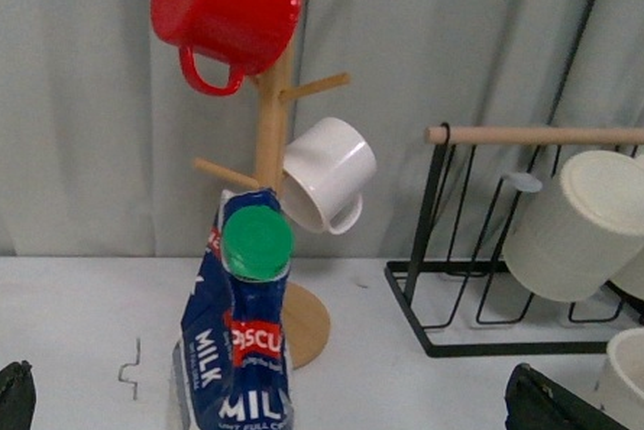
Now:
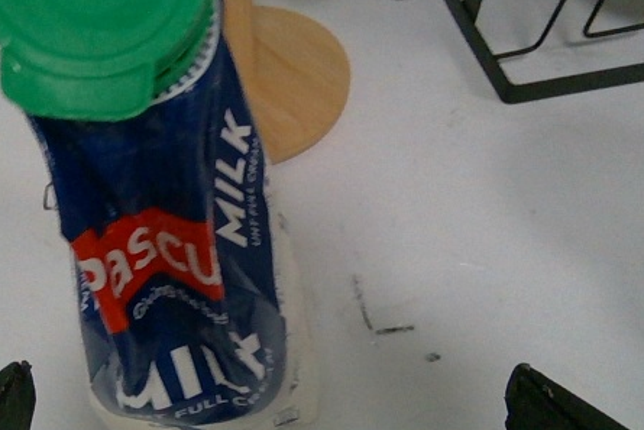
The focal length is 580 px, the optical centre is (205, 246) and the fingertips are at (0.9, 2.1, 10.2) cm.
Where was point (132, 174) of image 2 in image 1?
[255, 304]
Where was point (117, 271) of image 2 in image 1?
[241, 341]
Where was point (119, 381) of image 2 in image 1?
[226, 399]
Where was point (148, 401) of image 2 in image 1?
[235, 413]
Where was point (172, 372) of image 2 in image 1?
[248, 402]
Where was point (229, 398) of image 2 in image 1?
[269, 425]
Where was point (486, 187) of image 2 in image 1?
[416, 405]
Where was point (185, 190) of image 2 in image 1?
[272, 313]
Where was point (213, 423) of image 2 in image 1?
out of view
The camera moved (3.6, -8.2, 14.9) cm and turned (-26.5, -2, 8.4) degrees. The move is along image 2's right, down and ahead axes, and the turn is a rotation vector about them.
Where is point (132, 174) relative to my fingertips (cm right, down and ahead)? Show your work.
Same point in image 1: (255, 304)
Lens distortion: small
Corrected for the turn = (255, 304) rotated by (26.5, 2, -8.4) degrees = (267, 16)
Shift in y = 16 - 174 = -158 px
Pixels from centre = 16 - 246 = -230 px
Depth = (focal length * move down - pixels from centre * move ahead) / shift = (580 * (-8.2) - (-230) * 14.9) / (-158) = (-4756 - (-3427)) / (-158) = -1329 / (-158) = 8.4 cm
Right of the camera = (x - centre x) * depth / focal length = (132 - 205) * 8.4 / 580 = -1.1 cm
Down from the camera = (y - centre y) * depth / focal length = (174 - 246) * 8.4 / 580 = -1.0 cm
Offset = (right, down, depth) - fingertips = (-1.1, -1.0, 8.4) - (0.9, 2.1, 10.2) = (-2.0, -3.1, -1.8) cm
Between the fingers? no
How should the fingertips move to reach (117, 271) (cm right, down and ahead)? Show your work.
Same point in image 1: (241, 341)
Lens distortion: small
Corrected for the turn = (241, 341) rotated by (26.5, 2, -8.4) degrees = (257, 59)
Shift in y = 59 - 271 = -212 px
Pixels from centre = 59 - 246 = -187 px
Depth = (focal length * move down - pixels from centre * move ahead) / shift = (580 * (-8.2) - (-187) * 14.9) / (-212) = (-4756 - (-2786.3)) / (-212) = -1969.7 / (-212) = 9.3 cm
Right of the camera = (x - centre x) * depth / focal length = (117 - 205) * 9.3 / 580 = -1.4 cm
Down from the camera = (y - centre y) * depth / focal length = (271 - 246) * 9.3 / 580 = 0.4 cm
Offset = (right, down, depth) - fingertips = (-1.4, 0.4, 9.3) - (0.9, 2.1, 10.2) = (-2.3, -1.7, -0.9) cm
Between the fingers? no
